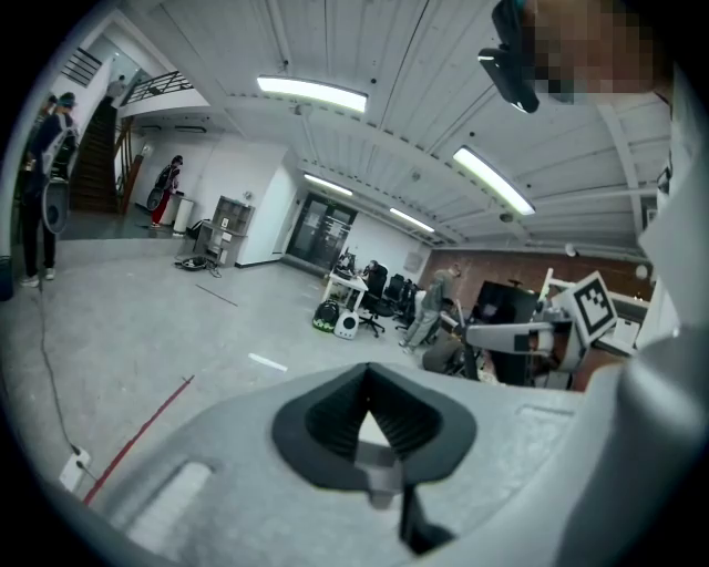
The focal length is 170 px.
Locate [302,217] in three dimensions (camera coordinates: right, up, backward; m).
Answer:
(-1.817, 1.947, -4.700)

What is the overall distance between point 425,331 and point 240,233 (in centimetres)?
395.6

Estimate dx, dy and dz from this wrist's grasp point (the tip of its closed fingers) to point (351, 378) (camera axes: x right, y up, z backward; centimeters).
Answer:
(-1.4, -0.1, 2.3)

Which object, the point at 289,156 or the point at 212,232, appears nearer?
the point at 212,232

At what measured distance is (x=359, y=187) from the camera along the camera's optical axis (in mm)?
3855

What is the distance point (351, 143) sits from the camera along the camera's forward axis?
2.392 meters

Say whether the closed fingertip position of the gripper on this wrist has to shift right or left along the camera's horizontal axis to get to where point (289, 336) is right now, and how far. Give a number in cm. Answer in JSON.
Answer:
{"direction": "left", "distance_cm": 88.8}

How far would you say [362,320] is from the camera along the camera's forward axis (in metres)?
3.033

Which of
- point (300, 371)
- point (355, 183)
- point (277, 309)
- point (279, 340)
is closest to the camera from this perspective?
point (300, 371)

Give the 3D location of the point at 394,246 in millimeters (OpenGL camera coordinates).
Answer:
(959, 1071, -4918)

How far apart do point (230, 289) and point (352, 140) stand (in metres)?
3.080

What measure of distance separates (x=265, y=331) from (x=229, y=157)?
372.5 cm

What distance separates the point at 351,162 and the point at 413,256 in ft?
10.409

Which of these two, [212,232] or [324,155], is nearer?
[212,232]

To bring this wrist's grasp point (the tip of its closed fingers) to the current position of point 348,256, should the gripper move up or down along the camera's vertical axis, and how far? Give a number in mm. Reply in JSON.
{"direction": "up", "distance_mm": 594}

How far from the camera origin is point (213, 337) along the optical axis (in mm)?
1206

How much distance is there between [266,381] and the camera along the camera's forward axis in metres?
1.118

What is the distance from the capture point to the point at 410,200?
380.1 centimetres

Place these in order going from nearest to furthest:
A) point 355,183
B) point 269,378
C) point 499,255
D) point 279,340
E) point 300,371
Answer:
1. point 269,378
2. point 300,371
3. point 279,340
4. point 499,255
5. point 355,183

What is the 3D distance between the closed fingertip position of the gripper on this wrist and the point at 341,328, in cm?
235.1

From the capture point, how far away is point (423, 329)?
2.672m

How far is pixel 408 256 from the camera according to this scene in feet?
16.376

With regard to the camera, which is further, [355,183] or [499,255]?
[355,183]

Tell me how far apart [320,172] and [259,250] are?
244.3 centimetres

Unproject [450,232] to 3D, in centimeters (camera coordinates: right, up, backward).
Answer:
(244.3, 140.2, -427.7)

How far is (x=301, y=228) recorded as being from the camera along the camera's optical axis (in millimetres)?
4732

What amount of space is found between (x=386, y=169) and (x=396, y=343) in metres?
3.325
